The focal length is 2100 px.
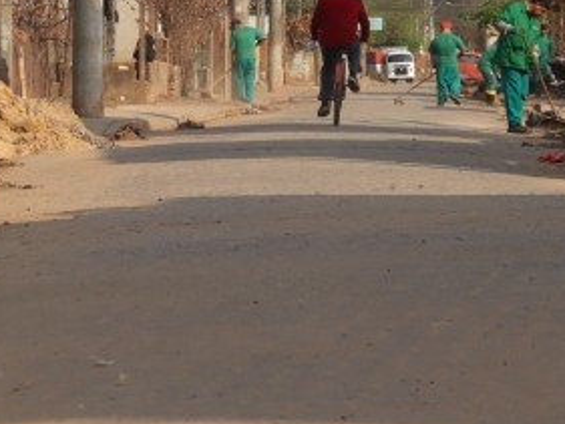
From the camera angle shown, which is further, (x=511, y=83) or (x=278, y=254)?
(x=511, y=83)

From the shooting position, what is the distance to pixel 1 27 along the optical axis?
28.7m

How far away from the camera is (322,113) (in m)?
27.4

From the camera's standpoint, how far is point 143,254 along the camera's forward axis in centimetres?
928

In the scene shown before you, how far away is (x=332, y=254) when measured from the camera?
9.02 m

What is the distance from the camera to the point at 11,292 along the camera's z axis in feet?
26.6

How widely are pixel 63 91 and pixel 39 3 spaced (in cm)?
245

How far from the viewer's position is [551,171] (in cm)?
1608

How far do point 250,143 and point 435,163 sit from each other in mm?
4155

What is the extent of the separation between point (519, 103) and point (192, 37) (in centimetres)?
3013

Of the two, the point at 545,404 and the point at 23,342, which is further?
the point at 23,342

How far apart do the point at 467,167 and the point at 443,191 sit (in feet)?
10.2

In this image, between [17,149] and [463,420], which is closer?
[463,420]

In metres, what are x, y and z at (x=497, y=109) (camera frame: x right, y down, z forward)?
(3.74, -1.79, 36.85)

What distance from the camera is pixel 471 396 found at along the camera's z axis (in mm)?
5651

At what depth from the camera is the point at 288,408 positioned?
17.9 feet

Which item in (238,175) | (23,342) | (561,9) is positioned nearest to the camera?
(23,342)

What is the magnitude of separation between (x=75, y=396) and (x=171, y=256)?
3490mm

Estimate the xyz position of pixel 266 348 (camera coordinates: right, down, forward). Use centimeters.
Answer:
(-5, 42, 642)

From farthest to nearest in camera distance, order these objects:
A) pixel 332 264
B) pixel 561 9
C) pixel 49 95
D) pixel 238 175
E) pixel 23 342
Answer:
1. pixel 561 9
2. pixel 49 95
3. pixel 238 175
4. pixel 332 264
5. pixel 23 342

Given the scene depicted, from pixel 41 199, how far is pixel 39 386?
760cm

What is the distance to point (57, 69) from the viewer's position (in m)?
36.5

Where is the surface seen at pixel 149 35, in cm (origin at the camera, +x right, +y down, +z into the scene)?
(-305, -407, 4820)
